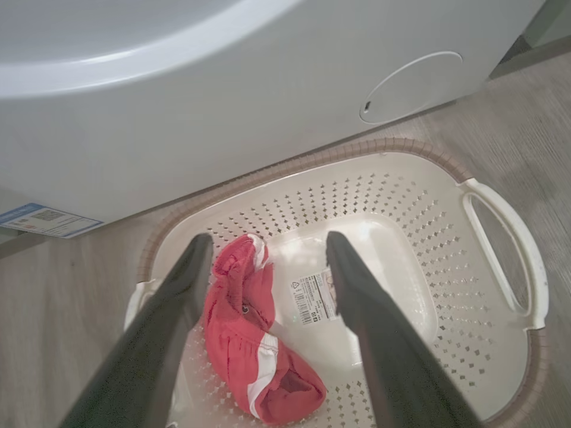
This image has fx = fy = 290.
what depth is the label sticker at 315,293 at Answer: Approx. 15.1in.
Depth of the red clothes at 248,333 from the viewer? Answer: Approx. 12.2in.
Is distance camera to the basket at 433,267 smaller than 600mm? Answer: Yes.
